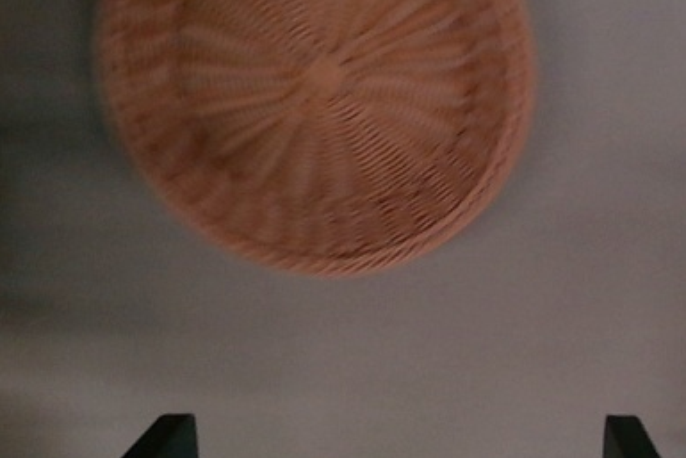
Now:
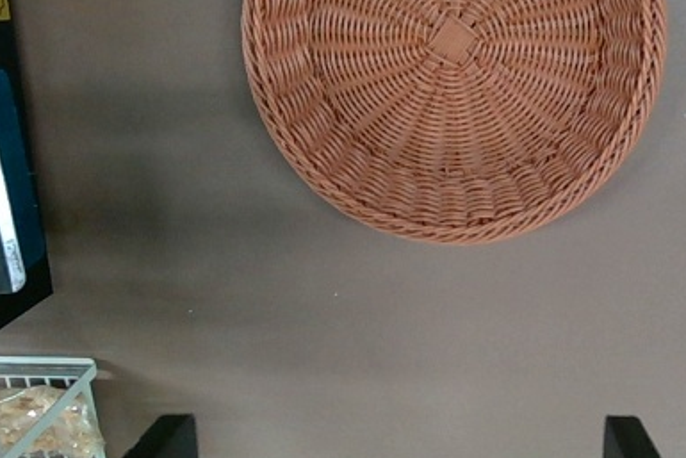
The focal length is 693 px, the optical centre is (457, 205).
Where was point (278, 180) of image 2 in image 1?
[137, 196]
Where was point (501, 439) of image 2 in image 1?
[359, 448]
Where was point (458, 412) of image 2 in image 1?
[318, 423]
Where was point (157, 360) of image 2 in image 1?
out of view
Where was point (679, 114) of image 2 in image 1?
[542, 159]
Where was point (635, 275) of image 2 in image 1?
[492, 303]
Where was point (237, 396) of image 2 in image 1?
[88, 406]
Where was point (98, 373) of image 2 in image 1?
out of view
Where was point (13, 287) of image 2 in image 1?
out of view
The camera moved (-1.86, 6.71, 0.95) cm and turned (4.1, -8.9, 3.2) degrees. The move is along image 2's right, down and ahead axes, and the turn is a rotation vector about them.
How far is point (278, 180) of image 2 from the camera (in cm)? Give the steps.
Match in image 1: (137, 196)
Lens distortion: small
Without the rotation = (137, 196) rotated by (-4.1, 8.9, -3.2) degrees = (261, 259)
Disparity in y = 259 - 180 = 79 px
Pixels from centre = 259 - 205 = 54 px
Depth = (focal length * move down - pixels from centre * move ahead) / disparity = (693 * 6.71 - 54 * 0.95) / 79 = (4650.03 - 51.3) / 79 = 4598.73 / 79 = 58.2 cm
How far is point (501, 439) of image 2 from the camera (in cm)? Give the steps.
Match in image 1: (359, 448)
Lens distortion: small
Without the rotation = (359, 448) rotated by (-4.1, 8.9, -3.2) degrees = (481, 505)
Disparity in y = 505 - 439 = 66 px
Pixels from centre = 505 - 205 = 300 px
Depth = (focal length * move down - pixels from centre * move ahead) / disparity = (693 * 6.71 - 300 * 0.95) / 66 = (4650.03 - 285) / 66 = 4365.03 / 66 = 66.1 cm
